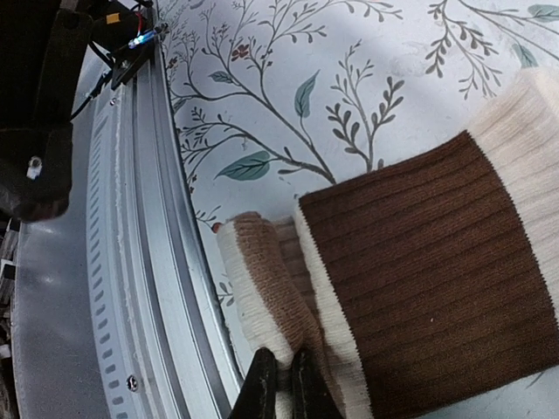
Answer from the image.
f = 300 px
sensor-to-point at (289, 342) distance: 8 cm
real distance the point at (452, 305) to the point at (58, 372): 33 cm
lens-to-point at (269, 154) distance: 14 cm
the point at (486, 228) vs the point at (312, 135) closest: The point at (486, 228)
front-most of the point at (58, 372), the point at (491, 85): The point at (491, 85)
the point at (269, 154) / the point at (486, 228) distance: 10 cm
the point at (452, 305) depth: 8 cm
